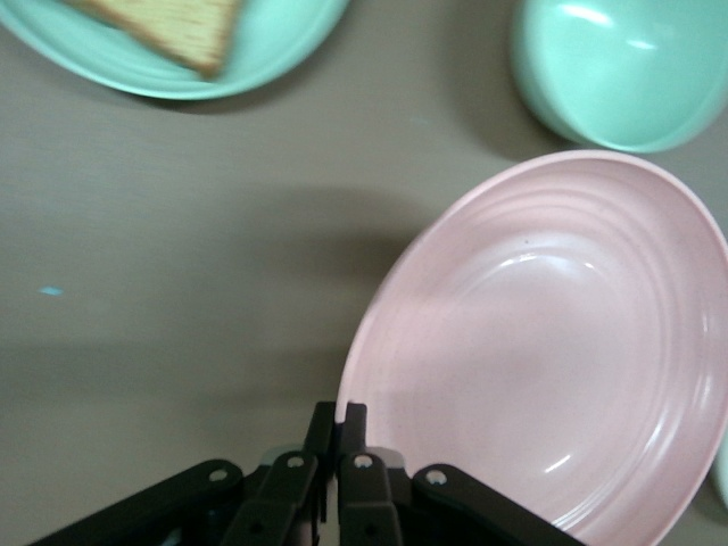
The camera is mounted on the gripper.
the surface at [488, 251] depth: 6.9 in.
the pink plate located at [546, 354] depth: 7.5 in.
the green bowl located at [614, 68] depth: 11.4 in.
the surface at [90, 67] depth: 8.9 in.
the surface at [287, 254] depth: 10.9 in.
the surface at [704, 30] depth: 10.7 in.
